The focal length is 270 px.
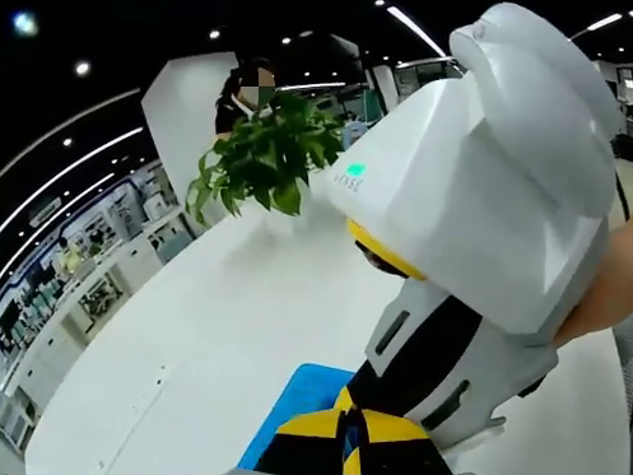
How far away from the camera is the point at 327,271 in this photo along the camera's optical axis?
446mm

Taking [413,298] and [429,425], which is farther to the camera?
[413,298]

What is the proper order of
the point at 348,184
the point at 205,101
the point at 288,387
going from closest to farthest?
1. the point at 348,184
2. the point at 288,387
3. the point at 205,101

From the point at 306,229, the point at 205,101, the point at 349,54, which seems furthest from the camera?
the point at 205,101

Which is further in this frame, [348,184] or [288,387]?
[288,387]

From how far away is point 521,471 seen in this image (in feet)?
0.306

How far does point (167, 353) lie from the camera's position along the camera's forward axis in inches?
15.68

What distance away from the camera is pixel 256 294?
18.19 inches

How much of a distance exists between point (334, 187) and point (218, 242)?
32.65 inches

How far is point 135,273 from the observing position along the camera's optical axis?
78.64 inches

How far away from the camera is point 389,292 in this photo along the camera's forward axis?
345 mm

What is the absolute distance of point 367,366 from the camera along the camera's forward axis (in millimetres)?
126

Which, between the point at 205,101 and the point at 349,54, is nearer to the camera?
the point at 349,54

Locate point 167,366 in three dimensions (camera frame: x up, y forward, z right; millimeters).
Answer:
(-202, 367, -262)

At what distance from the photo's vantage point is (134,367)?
0.397 metres

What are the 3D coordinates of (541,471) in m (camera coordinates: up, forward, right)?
(-0.167, 0.083, 0.160)

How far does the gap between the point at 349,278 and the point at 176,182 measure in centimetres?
322.4

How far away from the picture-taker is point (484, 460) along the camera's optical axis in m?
0.119

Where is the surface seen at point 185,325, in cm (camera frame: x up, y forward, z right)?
(-15.8, 45.9, -26.1)

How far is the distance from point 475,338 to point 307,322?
0.290 m

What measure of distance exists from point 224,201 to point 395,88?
5564 millimetres

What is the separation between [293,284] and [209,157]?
0.376m

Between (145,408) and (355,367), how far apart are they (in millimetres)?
338
